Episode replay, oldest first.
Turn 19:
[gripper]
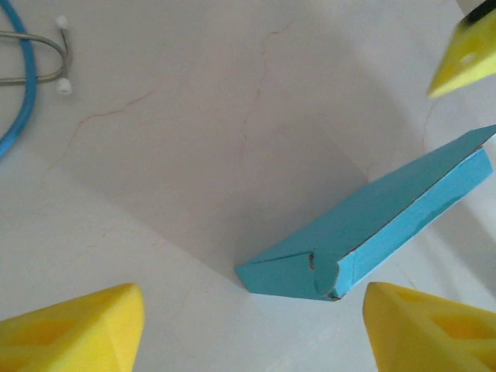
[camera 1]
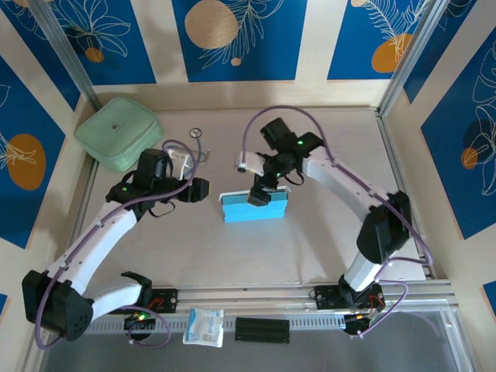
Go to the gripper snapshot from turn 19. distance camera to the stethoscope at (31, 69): 10.2 in
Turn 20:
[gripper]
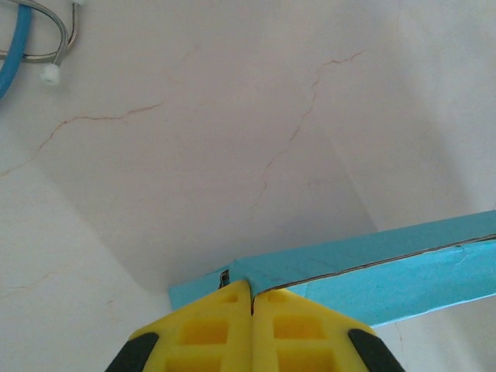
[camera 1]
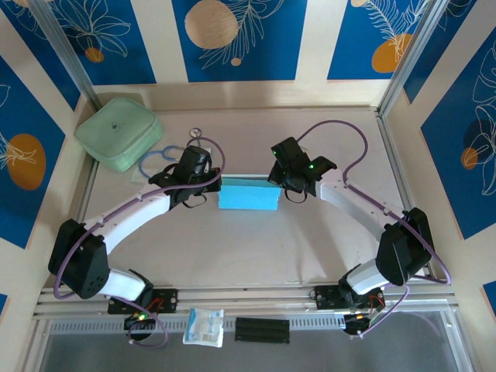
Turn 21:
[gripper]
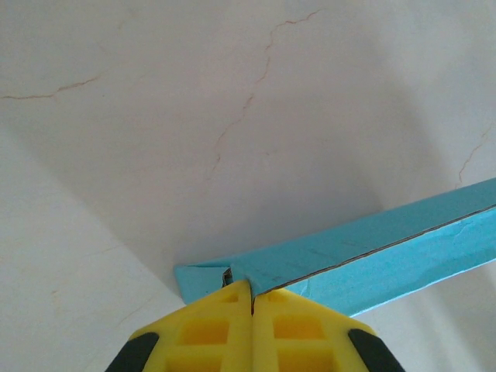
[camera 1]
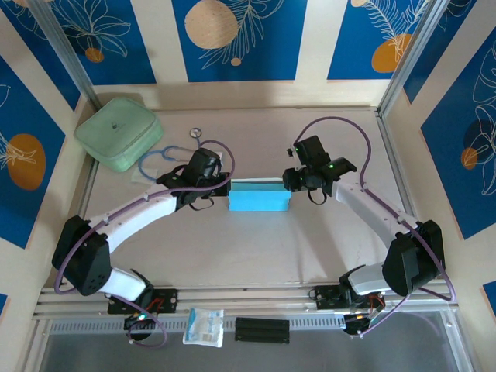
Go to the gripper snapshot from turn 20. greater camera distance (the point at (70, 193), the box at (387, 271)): the point at (70, 193)
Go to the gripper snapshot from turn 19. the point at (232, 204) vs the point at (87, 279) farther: the point at (232, 204)
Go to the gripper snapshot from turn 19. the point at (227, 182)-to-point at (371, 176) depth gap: 2.8 in
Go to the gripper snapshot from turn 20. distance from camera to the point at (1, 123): 7.9 in
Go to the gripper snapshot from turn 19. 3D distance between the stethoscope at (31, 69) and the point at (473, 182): 14.5 in
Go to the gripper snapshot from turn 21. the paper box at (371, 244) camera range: 4.6 in
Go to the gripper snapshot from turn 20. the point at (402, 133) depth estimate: 13.0 in
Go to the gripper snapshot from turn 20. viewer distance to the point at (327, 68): 12.3 in
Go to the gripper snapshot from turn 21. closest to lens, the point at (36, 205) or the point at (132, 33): the point at (36, 205)
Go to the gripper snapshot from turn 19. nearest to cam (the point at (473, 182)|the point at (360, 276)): the point at (360, 276)
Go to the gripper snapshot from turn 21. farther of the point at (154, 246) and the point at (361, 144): the point at (361, 144)
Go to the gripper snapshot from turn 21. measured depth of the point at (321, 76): 11.8 in
